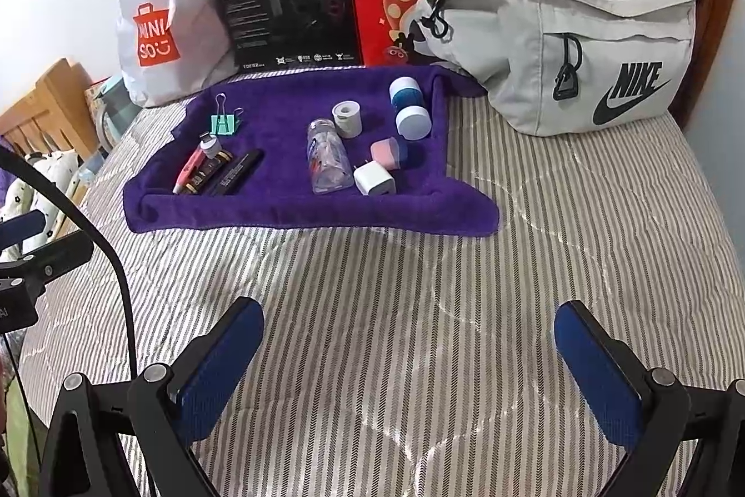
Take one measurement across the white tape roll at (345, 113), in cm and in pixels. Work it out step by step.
Physical span ~ 4.1 cm
Edges: (345, 101), (349, 138)
Span in pixels = sqrt((349 - 345)**2 + (138 - 101)**2) = 37 px
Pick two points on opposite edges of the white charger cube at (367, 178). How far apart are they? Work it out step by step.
Physical span ~ 3.3 cm
Edges: (354, 180), (391, 176)
Span in pixels = sqrt((391 - 354)**2 + (180 - 176)**2) = 37 px
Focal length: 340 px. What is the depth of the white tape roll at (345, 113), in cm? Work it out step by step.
Depth = focal length * physical span / span in pixels = 340 * 4.1 / 37 = 37.7 cm
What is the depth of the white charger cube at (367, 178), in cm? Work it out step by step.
Depth = focal length * physical span / span in pixels = 340 * 3.3 / 37 = 30.3 cm
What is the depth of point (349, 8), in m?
0.402
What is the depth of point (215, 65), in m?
0.456
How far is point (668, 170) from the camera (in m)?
0.324
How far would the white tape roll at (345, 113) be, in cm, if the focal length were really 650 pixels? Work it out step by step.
Depth = focal length * physical span / span in pixels = 650 * 4.1 / 37 = 72.0 cm
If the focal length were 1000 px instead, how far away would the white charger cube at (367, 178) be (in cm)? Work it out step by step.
Depth = focal length * physical span / span in pixels = 1000 * 3.3 / 37 = 89.2 cm
